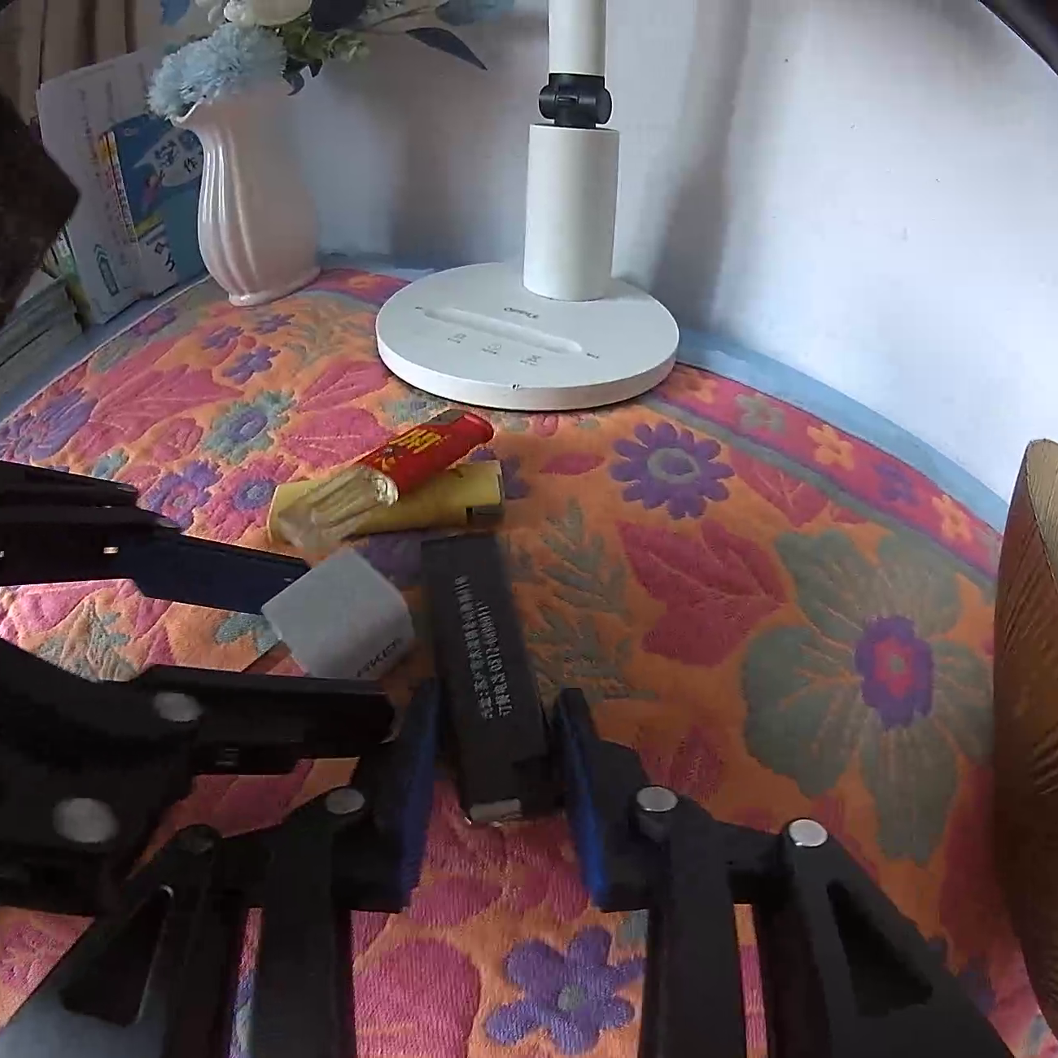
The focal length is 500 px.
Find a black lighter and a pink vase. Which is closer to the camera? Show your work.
Black lighter: pixel (487, 668), depth ≈ 12.0 cm
Pink vase: pixel (255, 212), depth ≈ 23.8 cm
Depths: 12.0 < 23.8
Closer to the camera: black lighter
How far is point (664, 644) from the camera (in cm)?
13.7
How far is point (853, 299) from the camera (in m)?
0.20
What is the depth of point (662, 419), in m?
0.20
